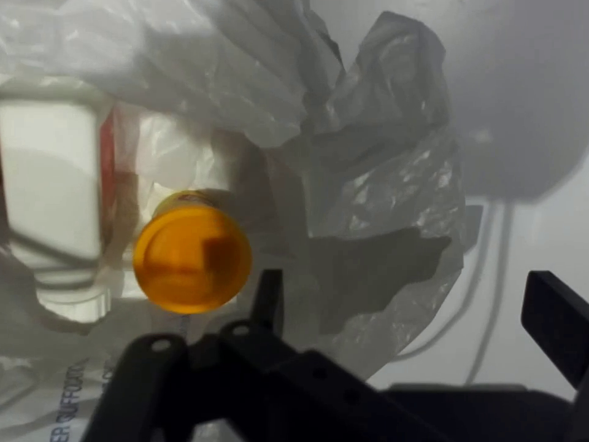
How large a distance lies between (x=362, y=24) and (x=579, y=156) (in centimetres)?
18.5

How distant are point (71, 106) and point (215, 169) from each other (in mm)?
79

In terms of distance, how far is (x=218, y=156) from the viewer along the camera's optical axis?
23.4 cm

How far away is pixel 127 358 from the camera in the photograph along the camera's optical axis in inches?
4.13

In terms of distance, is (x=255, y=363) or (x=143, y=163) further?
(x=143, y=163)

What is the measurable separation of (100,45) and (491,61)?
0.207 meters

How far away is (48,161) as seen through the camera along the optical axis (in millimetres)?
176

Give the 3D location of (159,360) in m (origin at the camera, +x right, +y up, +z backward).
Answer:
(-0.030, -0.031, -0.104)

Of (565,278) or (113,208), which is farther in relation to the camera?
(565,278)

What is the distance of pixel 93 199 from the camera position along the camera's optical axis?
0.187 m

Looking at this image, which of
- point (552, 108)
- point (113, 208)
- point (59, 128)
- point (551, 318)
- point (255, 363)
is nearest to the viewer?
point (255, 363)

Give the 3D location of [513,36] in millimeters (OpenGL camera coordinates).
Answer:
(126, 106, -253)

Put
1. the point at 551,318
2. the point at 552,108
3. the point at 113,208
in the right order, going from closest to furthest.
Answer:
the point at 551,318 < the point at 113,208 < the point at 552,108

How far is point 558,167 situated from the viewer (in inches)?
11.89

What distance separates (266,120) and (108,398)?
4.85 inches

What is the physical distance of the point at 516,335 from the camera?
374 mm

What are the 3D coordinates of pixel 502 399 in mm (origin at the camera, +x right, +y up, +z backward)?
(43, -37, -91)

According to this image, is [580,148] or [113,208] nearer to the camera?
[113,208]

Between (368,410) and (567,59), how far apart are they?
0.275 m

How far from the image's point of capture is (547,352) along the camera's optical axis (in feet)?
0.457

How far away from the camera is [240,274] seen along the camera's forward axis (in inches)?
8.18

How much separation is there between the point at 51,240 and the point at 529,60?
0.886 feet

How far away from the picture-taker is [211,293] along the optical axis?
0.679ft
